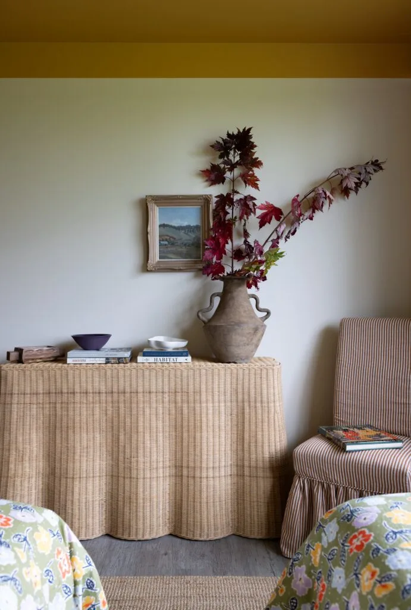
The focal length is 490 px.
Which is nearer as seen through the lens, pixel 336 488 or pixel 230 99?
pixel 336 488

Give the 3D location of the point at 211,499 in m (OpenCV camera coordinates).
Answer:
(0.03, 0.95, 2.40)

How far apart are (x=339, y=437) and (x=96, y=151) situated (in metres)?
1.99

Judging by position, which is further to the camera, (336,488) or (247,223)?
(247,223)

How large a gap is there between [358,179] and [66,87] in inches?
67.8

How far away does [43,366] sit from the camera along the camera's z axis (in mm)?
2457

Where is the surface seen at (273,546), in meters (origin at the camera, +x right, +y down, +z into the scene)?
(0.32, 1.14, 2.34)

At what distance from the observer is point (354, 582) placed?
3.68 feet

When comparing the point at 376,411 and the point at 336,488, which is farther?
the point at 376,411

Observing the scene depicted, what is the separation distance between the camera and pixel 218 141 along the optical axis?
278cm

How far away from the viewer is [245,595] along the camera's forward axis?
1.94 meters

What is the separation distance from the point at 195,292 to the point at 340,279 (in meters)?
0.84

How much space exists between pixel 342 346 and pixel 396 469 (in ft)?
2.70

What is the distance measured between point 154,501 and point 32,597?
1314mm

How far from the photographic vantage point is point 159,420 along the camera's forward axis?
7.96 ft

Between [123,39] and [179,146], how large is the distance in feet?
2.19

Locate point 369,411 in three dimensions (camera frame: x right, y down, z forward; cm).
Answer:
(84, 55, 254)

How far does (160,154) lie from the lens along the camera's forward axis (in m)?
2.79

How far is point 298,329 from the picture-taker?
282 centimetres

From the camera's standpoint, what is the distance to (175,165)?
279 cm

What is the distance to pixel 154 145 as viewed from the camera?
2793mm
